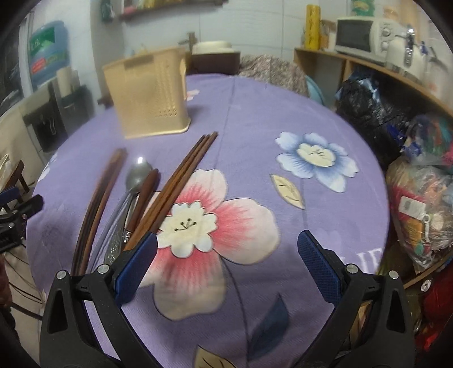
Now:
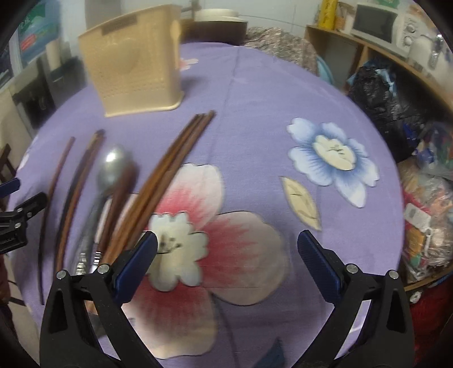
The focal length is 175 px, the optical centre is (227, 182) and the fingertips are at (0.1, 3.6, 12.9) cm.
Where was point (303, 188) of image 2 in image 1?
[288, 181]
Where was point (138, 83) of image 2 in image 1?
[155, 111]
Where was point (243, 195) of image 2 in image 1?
[242, 187]
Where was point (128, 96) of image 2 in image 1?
[146, 121]
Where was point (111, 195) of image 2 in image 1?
[138, 193]
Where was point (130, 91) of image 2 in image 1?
[148, 117]
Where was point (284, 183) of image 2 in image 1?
[273, 178]
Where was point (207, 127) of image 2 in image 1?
[212, 144]
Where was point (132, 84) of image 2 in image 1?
[150, 111]
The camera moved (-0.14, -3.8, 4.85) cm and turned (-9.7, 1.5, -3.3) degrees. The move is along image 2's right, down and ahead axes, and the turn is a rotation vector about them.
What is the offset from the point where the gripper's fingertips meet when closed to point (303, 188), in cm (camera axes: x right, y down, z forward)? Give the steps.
In image 1: (288, 181)
Lens distortion: small
With the camera's turn undone = (288, 181) rotated by (9.7, -1.5, 3.3) degrees = (285, 155)
Shift in y = 155 - 188 = -33 px
Pixels from centre = 155 - 182 = -27 px
Depth = (focal length × move down - pixels from centre × move ahead) / shift = (175 × (-3.8) - (-27) × 4.85) / (-33) = (-665 - (-130.95)) / (-33) = -534.05 / (-33) = 16.2 cm
Right of the camera ≈ 7.6 cm
Down from the camera ≈ 0.5 cm
From the fingertips = (right, down, depth) - fingertips = (7.6, 0.5, 16.2) - (0.1, 3.6, 12.9) = (7.5, -3.1, 3.3) cm
Would closing now pinch that exact spot? no
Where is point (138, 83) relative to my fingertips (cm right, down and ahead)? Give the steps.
In image 1: (155, 111)
Lens distortion: too large to triangulate
Depth ≈ 18.6 cm
Right of the camera ≈ -12.0 cm
Down from the camera ≈ -13.4 cm
From the fingertips = (right, down, depth) - fingertips = (-12.0, -13.4, 18.6) - (0.1, 3.6, 12.9) = (-12.1, -17.0, 5.7) cm
Would closing now pinch that exact spot? no
